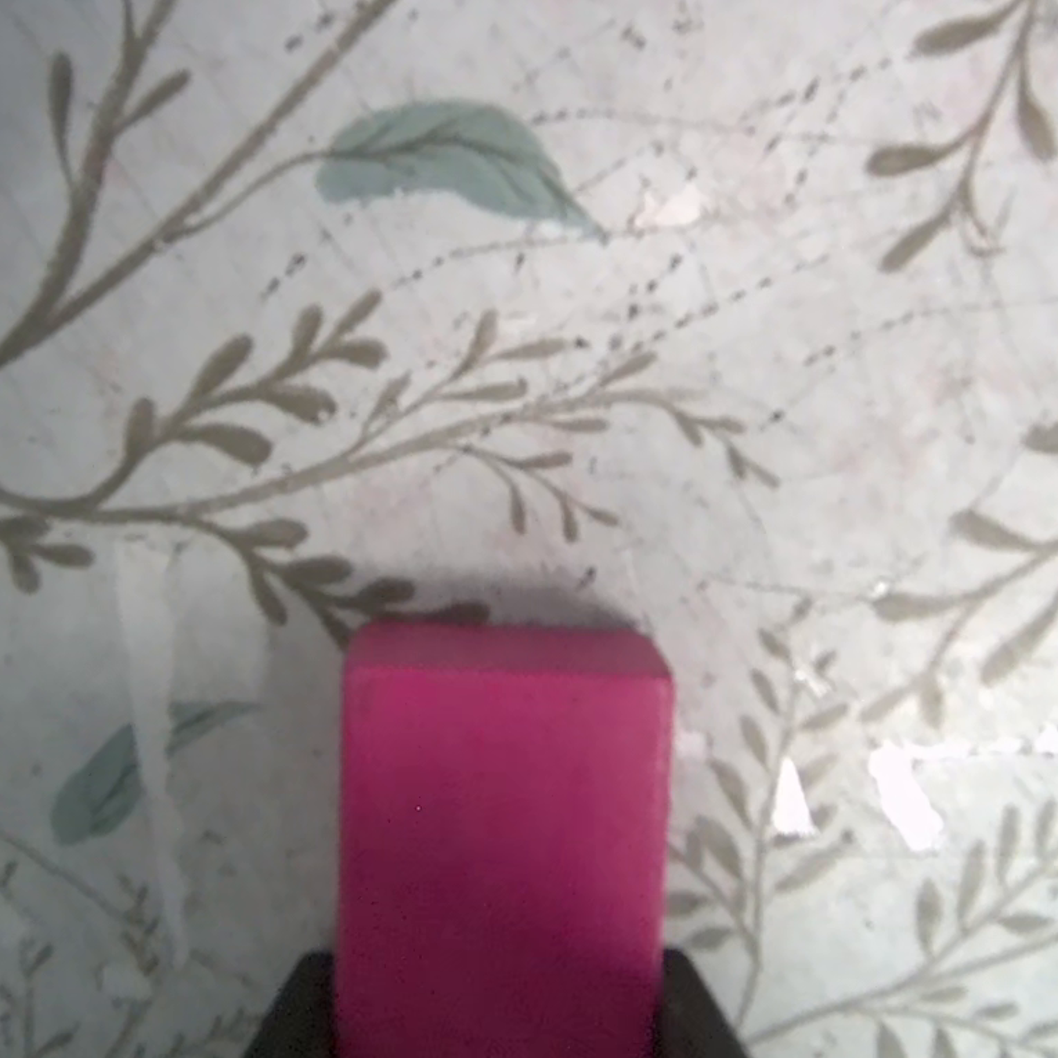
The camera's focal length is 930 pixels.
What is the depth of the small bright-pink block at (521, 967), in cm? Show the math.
Physical span ≈ 2.8 cm
Edge pixels: (337, 961), (660, 972)
Apparent span = √((660 - 337)² + (972 - 961)²) = 323 px
Depth = focal length × physical span / apparent span = 930 × 2.8 / 323 = 8.1 cm
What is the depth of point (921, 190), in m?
0.089
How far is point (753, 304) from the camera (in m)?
0.091
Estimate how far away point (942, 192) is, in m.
0.090
